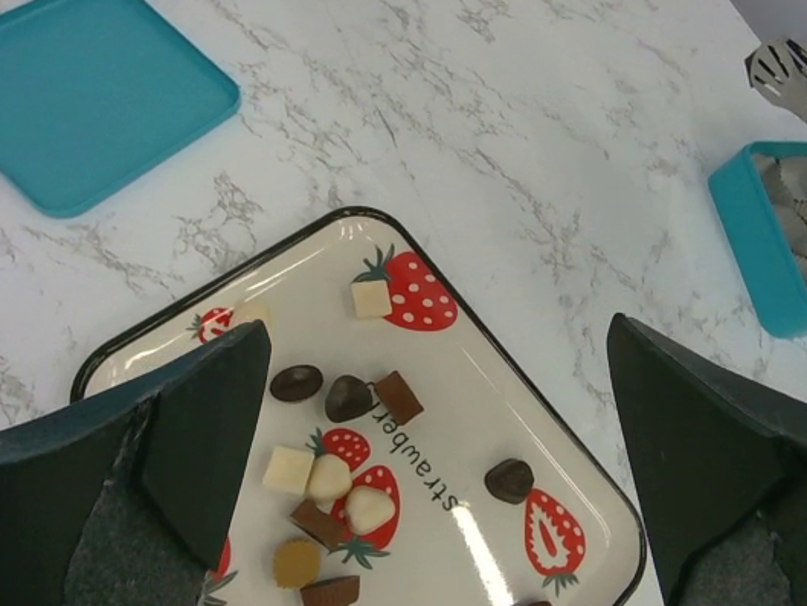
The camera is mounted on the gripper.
If the goal is to move the gripper away from the strawberry-print tray at pixel [461, 556], is the correct sideways direction left or right? -> left
Seen in this image, does the chocolate at pixel [510, 483] lie left or right of the gripper? -> right
Suppose the gripper extends 9 cm forward. Do the fingertips end up short of the point level with the chocolate at pixel [510, 483]? -> no
